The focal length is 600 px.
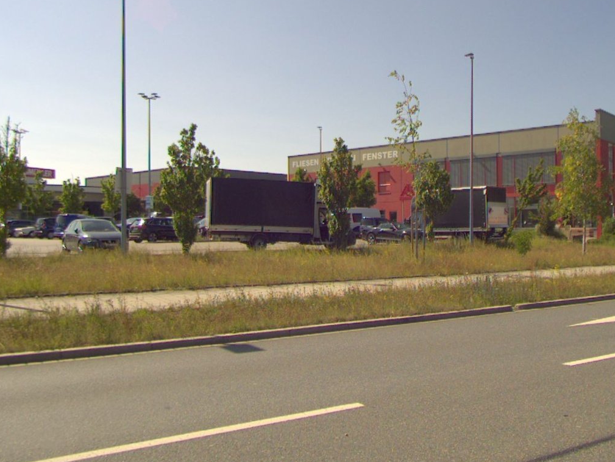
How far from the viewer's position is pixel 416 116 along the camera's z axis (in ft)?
70.2

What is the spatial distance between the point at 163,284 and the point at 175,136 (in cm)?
945

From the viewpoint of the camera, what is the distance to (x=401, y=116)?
70.4ft

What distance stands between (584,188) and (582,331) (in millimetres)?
22832

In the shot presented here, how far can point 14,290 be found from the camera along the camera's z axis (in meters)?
12.6

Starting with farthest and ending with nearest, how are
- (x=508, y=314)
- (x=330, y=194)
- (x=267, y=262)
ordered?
(x=330, y=194)
(x=267, y=262)
(x=508, y=314)

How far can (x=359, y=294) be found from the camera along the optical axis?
1186 centimetres

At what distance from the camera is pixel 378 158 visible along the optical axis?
78540 millimetres

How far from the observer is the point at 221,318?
363 inches

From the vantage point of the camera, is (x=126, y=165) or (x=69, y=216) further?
(x=69, y=216)

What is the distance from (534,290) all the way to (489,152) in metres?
57.9

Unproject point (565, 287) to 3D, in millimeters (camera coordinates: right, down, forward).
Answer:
(5983, 1245, 13792)

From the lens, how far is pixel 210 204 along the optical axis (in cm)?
2785

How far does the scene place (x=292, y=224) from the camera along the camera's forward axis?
2883cm

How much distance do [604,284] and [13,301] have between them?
526 inches

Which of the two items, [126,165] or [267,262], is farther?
[126,165]

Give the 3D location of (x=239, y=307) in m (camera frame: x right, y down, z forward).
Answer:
(-1.20, 1.29, 10.69)

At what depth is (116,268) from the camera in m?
15.7

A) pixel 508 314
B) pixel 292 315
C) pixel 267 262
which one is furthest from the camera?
pixel 267 262

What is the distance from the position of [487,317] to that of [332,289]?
331cm

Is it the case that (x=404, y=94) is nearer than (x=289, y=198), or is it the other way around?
(x=404, y=94)

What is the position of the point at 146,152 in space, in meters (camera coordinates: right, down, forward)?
(-12.08, -5.67, 45.37)

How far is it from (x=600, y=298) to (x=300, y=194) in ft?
56.9
